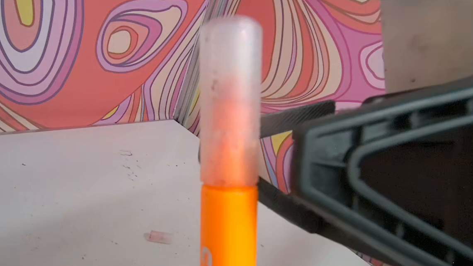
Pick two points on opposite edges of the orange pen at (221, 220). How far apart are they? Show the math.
Physical size ≈ 1.3 cm
Opposite edges: (201, 220), (256, 220)
Apparent size = 256 − 201 = 55 px
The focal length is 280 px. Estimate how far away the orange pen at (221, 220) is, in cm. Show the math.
Depth = focal length × physical size ÷ apparent size = 280 × 1.3 ÷ 55 = 6.6 cm
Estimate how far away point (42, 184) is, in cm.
44.0
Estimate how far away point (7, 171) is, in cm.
43.5
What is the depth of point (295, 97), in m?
0.711
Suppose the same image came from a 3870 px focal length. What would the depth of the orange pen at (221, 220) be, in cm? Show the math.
Depth = focal length × physical size ÷ apparent size = 3870 × 1.3 ÷ 55 = 91.5 cm
